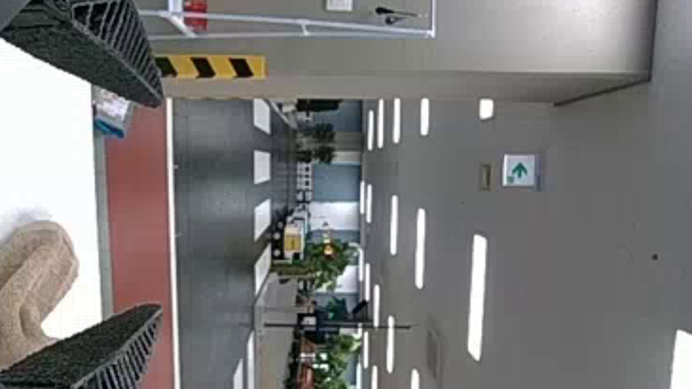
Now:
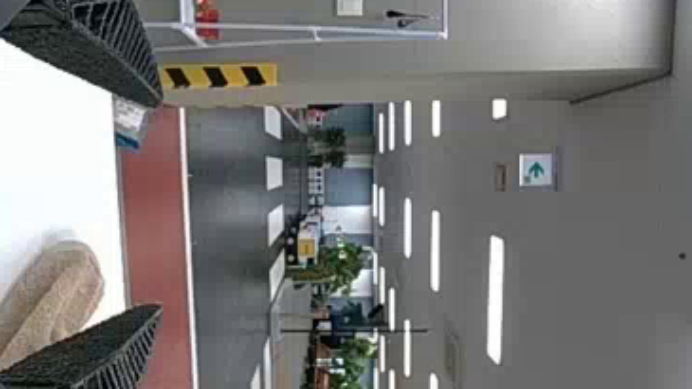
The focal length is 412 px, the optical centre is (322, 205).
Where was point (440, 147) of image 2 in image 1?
[427, 145]
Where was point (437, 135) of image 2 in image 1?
[424, 134]
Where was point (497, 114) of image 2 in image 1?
[484, 115]
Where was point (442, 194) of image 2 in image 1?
[429, 192]
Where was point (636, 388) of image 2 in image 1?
[608, 384]
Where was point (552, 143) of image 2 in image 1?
[537, 145]
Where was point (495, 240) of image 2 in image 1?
[478, 239]
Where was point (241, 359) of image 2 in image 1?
[224, 352]
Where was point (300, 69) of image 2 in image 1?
[288, 62]
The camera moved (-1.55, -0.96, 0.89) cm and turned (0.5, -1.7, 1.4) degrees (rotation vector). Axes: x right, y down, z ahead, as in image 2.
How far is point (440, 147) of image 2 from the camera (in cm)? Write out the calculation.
Match in image 1: (427, 145)
Lens distortion: small
Without the rotation = (427, 145) rotated by (-0.5, 1.7, -1.4) degrees = (439, 145)
Shift in y = 145 - 147 = -2 px, too small to triangulate
Depth ≈ 622.0 cm
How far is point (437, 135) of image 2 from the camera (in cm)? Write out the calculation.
Match in image 1: (424, 134)
Lens distortion: small
Without the rotation = (424, 134) rotated by (-0.5, 1.7, -1.4) degrees = (435, 135)
Shift in x = 435 - 437 = -2 px, too small to triangulate
Depth ≈ 638.1 cm
